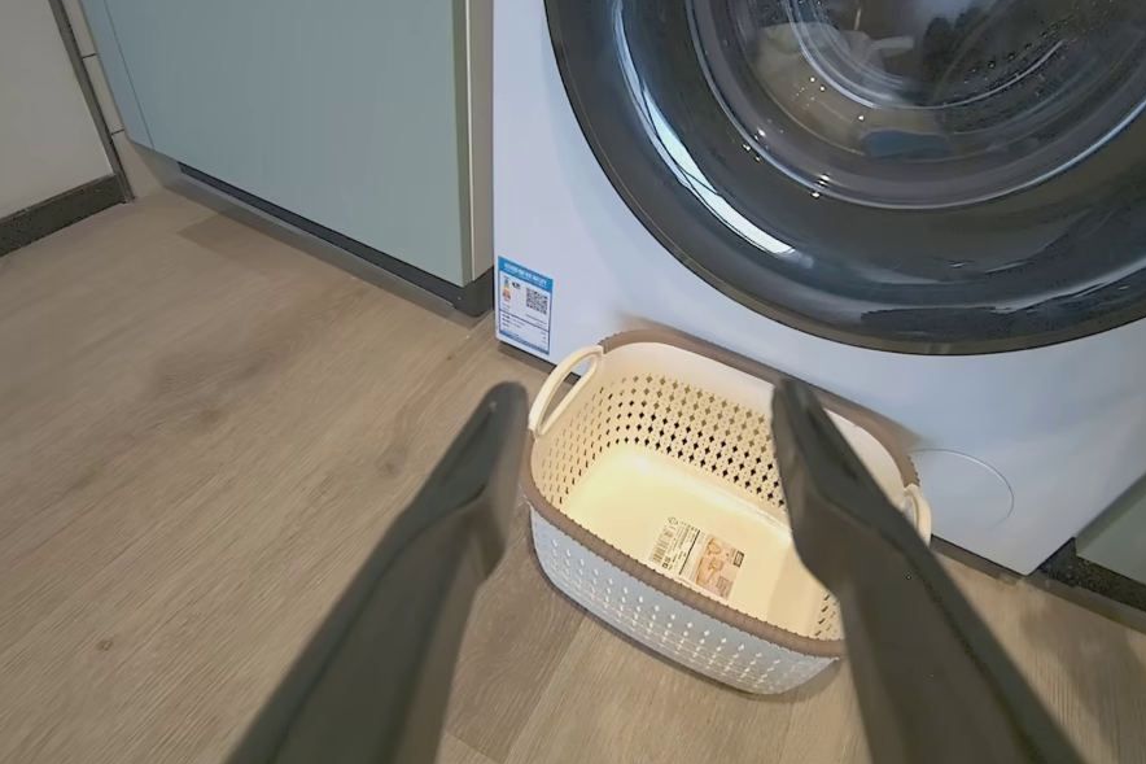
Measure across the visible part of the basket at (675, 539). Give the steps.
Real size: about 27.7 cm
Edges: (623, 335), (711, 677)
Apparent size = sqrt((711 - 623)^2 + (677 - 335)^2) = 353 px
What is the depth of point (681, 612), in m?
0.405
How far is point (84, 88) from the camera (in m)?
0.768
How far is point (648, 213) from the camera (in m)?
0.480
